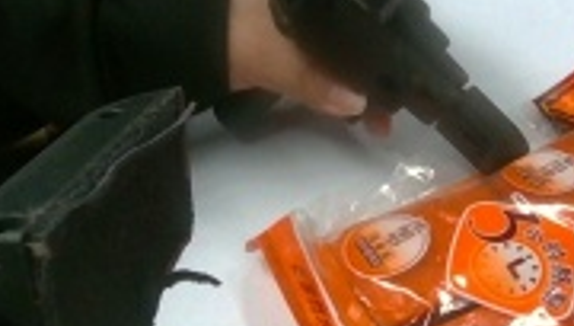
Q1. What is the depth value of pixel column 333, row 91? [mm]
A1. 315 millimetres

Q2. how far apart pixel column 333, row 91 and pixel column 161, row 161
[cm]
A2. 23.3 centimetres

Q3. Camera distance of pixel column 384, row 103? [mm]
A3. 305 millimetres

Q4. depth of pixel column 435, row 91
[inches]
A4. 11.9 inches

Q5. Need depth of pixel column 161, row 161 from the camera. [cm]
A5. 8.7 centimetres

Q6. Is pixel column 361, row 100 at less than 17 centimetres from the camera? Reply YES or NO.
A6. NO

